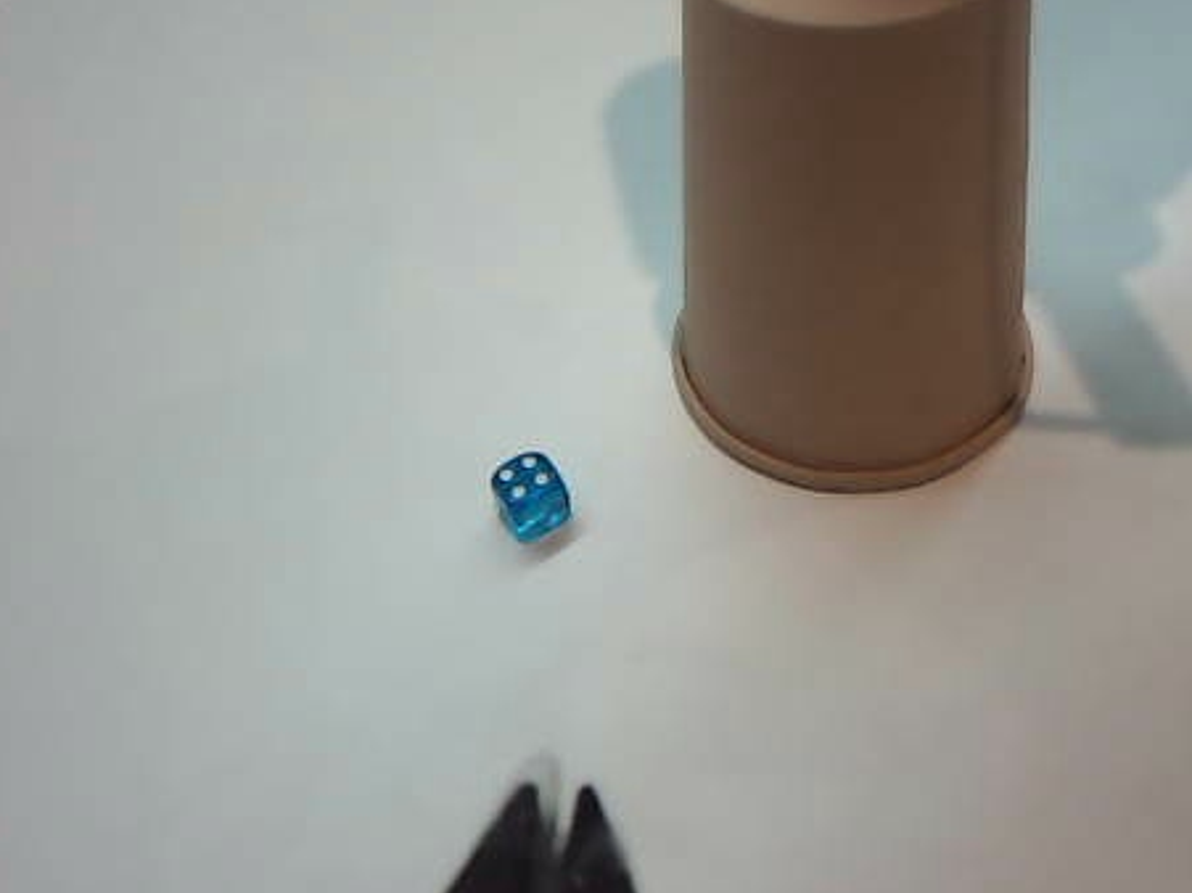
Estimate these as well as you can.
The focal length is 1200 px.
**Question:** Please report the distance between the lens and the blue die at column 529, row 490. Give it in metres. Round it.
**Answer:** Roughly 0.22 metres.

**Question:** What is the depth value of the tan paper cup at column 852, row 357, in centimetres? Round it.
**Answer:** The depth is 21 centimetres.

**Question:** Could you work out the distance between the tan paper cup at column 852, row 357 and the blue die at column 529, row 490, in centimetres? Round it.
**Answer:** I get 6 centimetres.

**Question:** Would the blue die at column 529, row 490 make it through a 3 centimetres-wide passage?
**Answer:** yes

